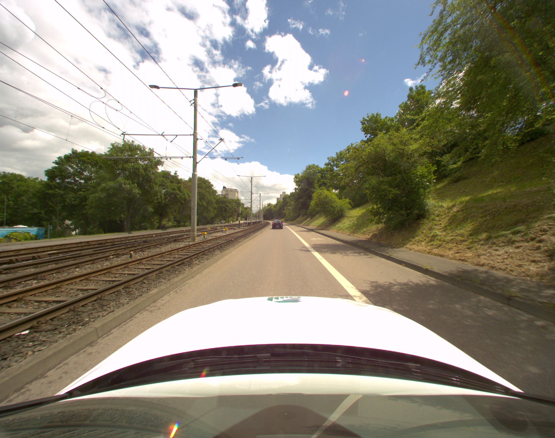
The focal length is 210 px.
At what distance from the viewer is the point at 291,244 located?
41.8ft

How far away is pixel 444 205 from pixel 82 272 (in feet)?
49.6

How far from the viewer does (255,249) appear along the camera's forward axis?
1045cm

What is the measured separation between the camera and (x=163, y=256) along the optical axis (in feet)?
28.2

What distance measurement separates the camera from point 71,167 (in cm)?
2927

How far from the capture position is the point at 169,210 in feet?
116

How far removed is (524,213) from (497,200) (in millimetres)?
1928

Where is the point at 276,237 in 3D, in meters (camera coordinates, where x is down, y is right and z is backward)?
(1.66, -0.40, -17.21)

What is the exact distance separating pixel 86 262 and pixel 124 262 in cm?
108

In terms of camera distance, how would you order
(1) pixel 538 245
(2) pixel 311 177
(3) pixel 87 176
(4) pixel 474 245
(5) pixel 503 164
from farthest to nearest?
(2) pixel 311 177 > (3) pixel 87 176 > (5) pixel 503 164 > (4) pixel 474 245 > (1) pixel 538 245

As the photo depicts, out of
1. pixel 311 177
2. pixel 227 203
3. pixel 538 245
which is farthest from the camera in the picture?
pixel 227 203

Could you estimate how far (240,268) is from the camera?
21.3ft

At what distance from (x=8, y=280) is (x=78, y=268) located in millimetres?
1560

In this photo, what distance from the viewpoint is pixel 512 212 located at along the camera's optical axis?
7.00 m

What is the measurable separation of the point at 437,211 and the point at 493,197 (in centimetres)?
220

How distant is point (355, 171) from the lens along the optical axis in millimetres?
13156

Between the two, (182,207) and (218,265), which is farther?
(182,207)

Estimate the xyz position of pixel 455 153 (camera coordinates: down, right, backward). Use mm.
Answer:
(-1604, 4407, -5258)

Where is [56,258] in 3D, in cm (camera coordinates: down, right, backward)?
(139, -774, -715)

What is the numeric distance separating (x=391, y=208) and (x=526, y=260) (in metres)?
7.50

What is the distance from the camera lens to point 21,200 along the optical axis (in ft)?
160

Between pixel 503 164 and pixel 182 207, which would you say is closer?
pixel 503 164

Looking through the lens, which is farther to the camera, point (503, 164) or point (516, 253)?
point (503, 164)
